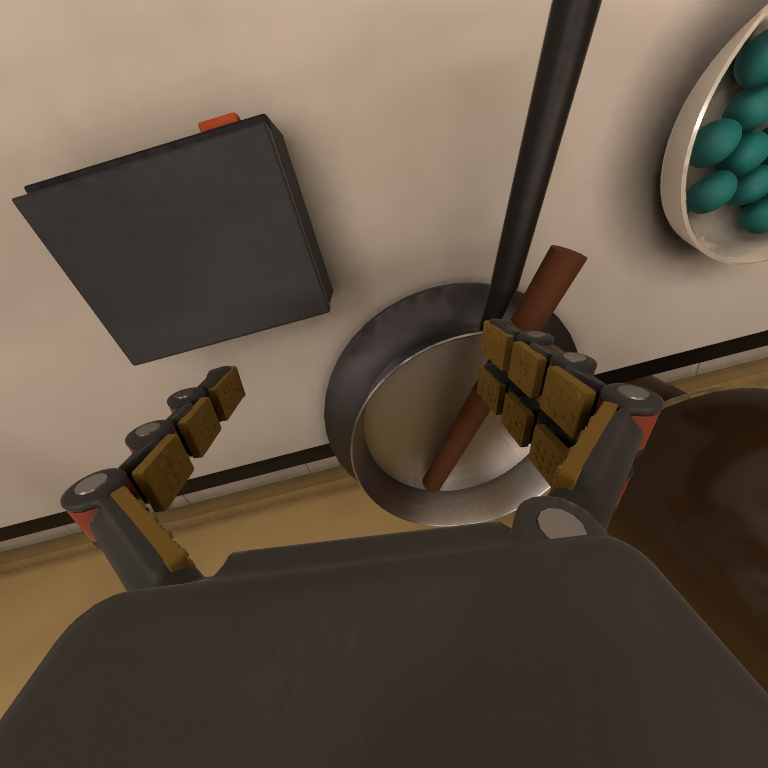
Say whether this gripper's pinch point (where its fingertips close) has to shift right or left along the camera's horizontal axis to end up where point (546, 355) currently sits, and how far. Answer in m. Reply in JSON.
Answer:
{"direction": "right", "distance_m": 0.075}

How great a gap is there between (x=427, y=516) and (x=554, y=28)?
0.39 metres

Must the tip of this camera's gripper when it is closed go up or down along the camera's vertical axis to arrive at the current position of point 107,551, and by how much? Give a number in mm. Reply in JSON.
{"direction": "down", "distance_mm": 51}

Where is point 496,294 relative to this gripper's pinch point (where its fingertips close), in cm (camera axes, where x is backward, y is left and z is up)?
(-5.2, -9.4, 5.7)

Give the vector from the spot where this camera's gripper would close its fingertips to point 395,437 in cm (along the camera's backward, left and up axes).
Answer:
(-16.8, -2.5, -6.8)

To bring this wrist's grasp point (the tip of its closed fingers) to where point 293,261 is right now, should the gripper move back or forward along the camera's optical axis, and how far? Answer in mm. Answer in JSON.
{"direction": "forward", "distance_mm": 40}

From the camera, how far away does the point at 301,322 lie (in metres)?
0.29

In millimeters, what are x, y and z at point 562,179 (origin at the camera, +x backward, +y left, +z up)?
(-256, -151, 174)

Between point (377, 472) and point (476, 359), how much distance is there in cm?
16.7

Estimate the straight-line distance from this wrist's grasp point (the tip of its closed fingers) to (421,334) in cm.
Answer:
14.0

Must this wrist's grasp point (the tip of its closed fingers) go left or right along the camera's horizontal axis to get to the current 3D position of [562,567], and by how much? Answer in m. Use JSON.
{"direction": "right", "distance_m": 0.038}

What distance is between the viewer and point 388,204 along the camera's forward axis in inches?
9.96

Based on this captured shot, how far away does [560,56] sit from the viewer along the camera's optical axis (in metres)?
0.15

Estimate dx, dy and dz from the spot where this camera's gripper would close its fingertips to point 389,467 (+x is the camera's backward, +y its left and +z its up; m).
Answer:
(-0.189, -0.018, -0.108)

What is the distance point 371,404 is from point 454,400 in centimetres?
8.8

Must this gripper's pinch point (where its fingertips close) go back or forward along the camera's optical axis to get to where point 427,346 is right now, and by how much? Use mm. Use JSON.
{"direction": "forward", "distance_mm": 78}

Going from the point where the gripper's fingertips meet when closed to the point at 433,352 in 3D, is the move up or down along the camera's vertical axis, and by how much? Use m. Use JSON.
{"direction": "up", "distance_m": 0.022}

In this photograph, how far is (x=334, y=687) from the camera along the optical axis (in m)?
0.03

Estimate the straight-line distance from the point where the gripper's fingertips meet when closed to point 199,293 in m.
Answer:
0.14

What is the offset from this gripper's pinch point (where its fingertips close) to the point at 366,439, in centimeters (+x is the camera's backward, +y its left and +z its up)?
(-16.6, 0.8, -7.0)
